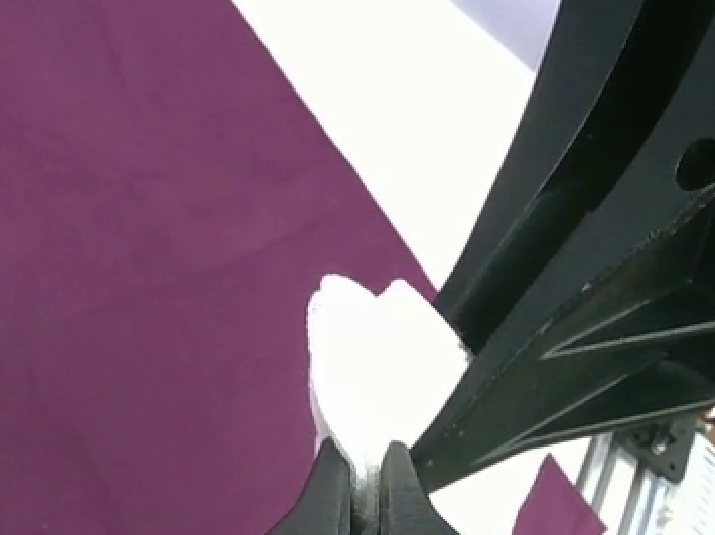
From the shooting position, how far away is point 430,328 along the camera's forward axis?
15.5cm

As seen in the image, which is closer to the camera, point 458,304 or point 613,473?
point 458,304

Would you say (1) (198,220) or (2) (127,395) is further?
(1) (198,220)

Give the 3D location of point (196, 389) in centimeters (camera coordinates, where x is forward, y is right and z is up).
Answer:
(46.5, -9.6, -7.3)

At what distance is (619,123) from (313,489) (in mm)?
97

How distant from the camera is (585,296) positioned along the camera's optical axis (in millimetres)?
146

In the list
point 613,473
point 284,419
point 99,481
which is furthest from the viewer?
point 613,473

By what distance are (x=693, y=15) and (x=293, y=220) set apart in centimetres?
42.8

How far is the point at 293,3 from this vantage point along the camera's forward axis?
700mm

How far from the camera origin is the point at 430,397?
5.93 inches

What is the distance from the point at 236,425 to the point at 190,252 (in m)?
0.12

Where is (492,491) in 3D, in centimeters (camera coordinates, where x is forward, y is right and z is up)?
(18.5, 3.3, -5.4)

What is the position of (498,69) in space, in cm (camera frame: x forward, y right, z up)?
(80.9, 14.1, 19.7)

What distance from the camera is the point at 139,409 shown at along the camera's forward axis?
1.450ft

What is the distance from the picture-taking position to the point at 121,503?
16.11 inches

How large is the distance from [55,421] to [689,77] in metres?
0.37

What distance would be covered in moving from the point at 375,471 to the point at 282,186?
466 mm

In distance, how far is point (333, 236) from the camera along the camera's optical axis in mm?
581

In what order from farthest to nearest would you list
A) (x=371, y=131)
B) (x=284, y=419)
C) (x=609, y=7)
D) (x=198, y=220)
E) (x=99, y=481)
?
(x=371, y=131) > (x=198, y=220) > (x=284, y=419) > (x=99, y=481) > (x=609, y=7)

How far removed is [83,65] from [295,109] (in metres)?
0.16

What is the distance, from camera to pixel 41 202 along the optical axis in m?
0.48

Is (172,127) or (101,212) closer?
(101,212)

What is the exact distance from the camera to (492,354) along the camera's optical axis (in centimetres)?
14.9
